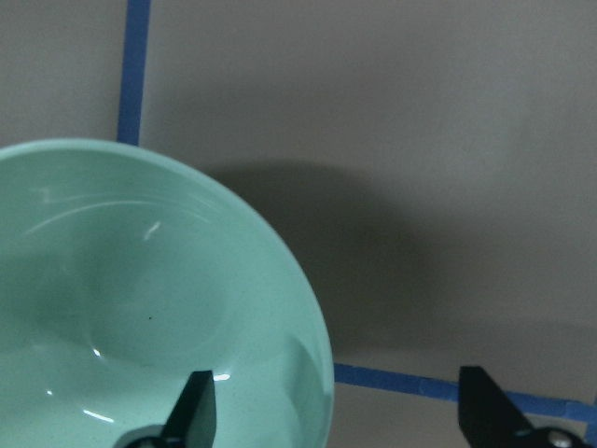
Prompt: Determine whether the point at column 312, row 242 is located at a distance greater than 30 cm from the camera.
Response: No.

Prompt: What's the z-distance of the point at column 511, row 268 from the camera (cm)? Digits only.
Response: 18.4

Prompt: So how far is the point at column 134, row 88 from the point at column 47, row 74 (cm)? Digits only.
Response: 3.7

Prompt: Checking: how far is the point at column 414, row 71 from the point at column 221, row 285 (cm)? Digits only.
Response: 11.9

